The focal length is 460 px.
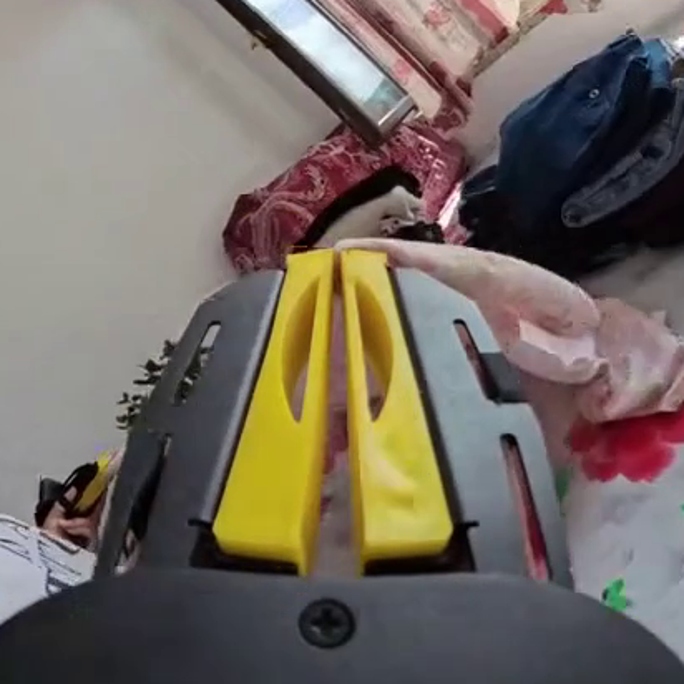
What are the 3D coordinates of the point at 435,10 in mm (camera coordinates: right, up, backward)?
(436, 1402, -1661)

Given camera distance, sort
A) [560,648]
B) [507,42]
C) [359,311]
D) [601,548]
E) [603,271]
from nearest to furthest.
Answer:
[560,648], [359,311], [601,548], [603,271], [507,42]

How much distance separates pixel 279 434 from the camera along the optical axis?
0.076 m

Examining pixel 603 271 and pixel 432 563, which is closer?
pixel 432 563

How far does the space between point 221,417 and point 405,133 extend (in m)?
2.210

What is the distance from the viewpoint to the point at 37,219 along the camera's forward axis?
1595 mm

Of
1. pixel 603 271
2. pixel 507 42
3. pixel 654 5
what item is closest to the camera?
pixel 603 271

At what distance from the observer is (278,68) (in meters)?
2.257

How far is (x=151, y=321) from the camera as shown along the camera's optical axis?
179.2 centimetres

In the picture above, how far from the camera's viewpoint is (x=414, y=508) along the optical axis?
67mm

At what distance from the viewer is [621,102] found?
1.902 feet

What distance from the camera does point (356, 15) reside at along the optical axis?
172.5 cm

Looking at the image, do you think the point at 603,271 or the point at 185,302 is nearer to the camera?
the point at 603,271

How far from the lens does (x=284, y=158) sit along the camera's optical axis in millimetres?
2267

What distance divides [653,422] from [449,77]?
1.815 metres

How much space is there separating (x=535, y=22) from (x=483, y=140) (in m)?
0.634

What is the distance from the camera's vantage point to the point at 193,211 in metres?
1.966

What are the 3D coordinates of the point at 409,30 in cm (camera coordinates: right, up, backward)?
(32.2, 134.9, -174.3)

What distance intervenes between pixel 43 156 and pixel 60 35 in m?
0.736

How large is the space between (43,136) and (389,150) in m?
1.564

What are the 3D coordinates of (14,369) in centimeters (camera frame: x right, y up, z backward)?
(-120.7, -14.4, -147.7)

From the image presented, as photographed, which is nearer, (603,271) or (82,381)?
(603,271)

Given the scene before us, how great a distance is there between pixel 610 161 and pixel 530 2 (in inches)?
55.53
